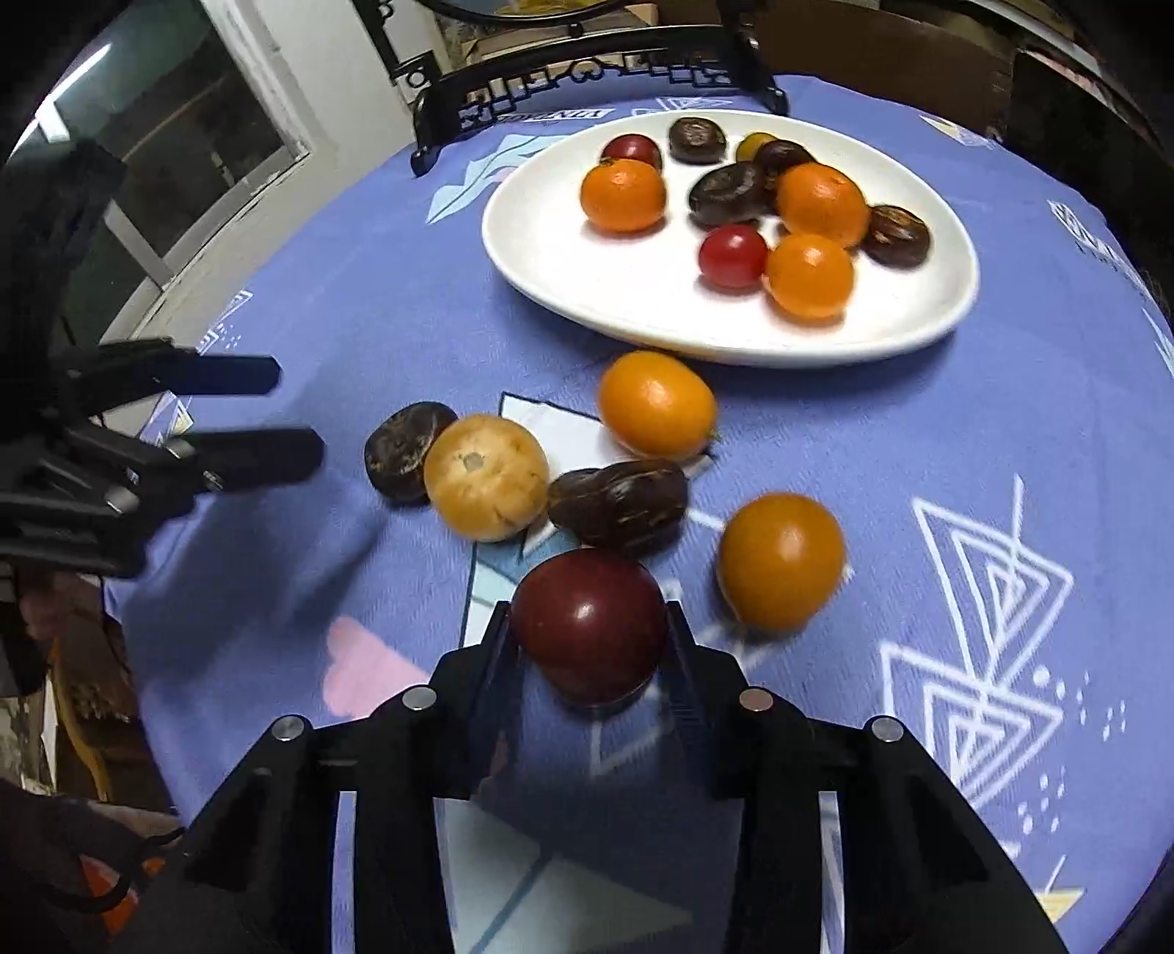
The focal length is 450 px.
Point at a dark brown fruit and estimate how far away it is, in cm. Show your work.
Pixel: (629, 508)
Endpoints: (548, 506), (686, 506)
Span in pixels = 686 - 548 = 138 px
Real span ~ 3.8 cm
Distance = focal length * real span / span in pixels = 450 * 3.8 / 138 = 12.4 cm
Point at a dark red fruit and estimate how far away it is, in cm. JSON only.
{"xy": [731, 260], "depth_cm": 15.6}
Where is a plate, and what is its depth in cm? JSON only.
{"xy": [637, 289], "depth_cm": 18.6}
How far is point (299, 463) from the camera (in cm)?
11.5
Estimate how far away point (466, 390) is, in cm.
19.1
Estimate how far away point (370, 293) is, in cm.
25.5
